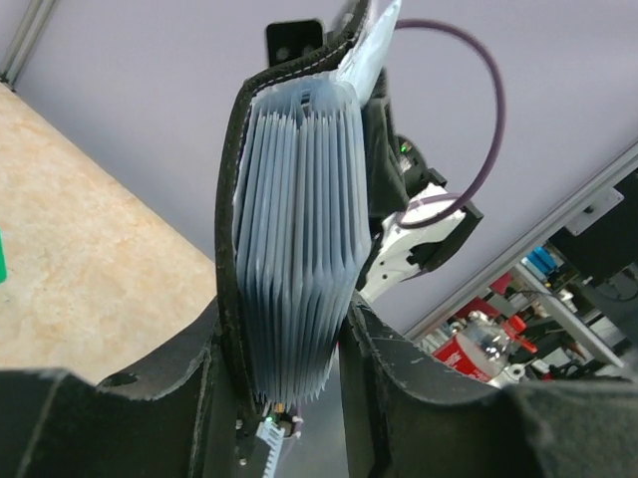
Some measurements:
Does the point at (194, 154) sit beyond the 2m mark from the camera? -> No
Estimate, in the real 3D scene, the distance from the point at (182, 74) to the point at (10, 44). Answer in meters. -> Roughly 0.365m.
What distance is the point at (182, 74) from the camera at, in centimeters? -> Maybe 83.9cm.
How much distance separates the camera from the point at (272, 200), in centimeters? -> It's roughly 9.4cm from the lens.
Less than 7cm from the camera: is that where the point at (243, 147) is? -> No
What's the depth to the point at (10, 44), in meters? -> It's 0.830m away.
